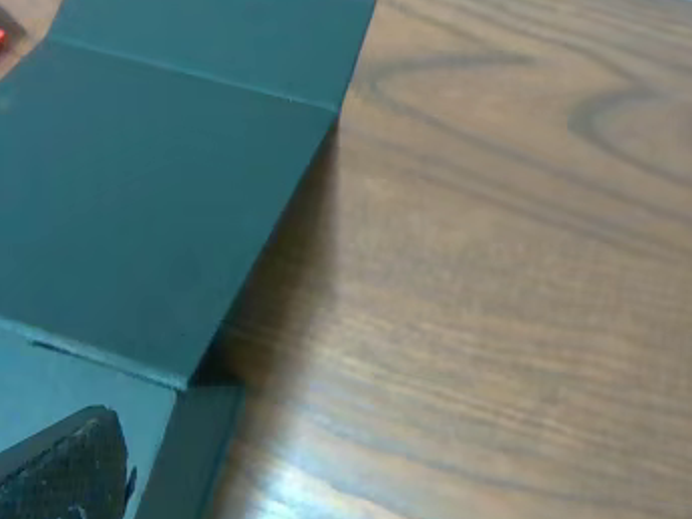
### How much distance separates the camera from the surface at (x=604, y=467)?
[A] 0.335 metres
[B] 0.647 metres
[A] 0.335 metres

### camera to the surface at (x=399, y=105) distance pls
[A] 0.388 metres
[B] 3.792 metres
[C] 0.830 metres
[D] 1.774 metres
[A] 0.388 metres

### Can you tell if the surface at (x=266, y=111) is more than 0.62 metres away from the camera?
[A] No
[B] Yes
[A] No

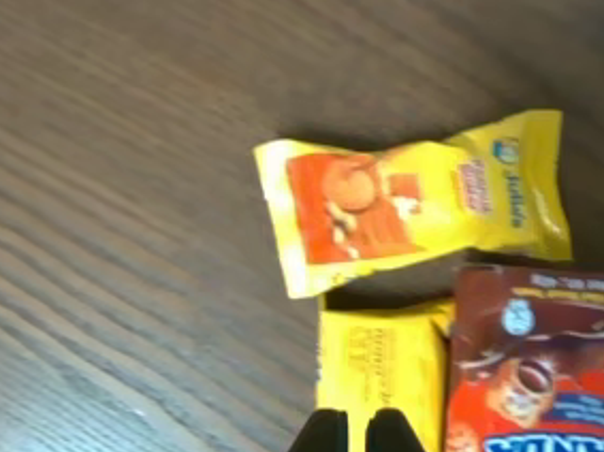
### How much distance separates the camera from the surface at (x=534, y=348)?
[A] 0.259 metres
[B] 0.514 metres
[A] 0.259 metres

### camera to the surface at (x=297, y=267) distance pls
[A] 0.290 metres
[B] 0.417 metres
[A] 0.290 metres

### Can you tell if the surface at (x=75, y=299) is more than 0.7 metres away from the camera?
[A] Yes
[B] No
[B] No

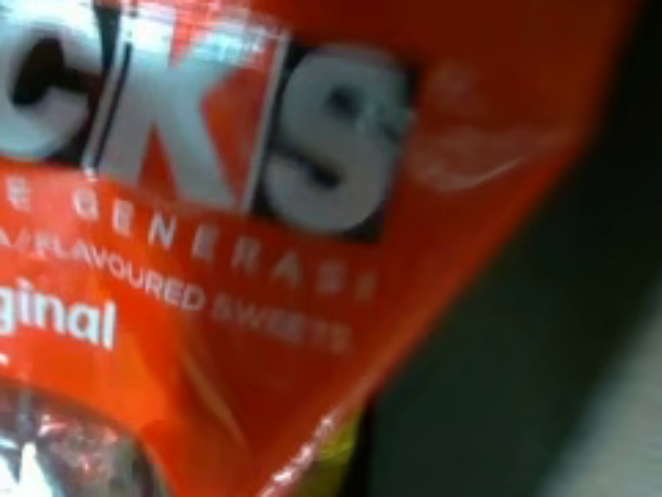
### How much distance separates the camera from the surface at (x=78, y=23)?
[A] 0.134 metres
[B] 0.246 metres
[A] 0.134 metres

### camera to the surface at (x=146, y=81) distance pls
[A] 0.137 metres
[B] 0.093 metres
[A] 0.137 metres

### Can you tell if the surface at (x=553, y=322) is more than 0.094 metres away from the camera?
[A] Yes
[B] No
[A] Yes

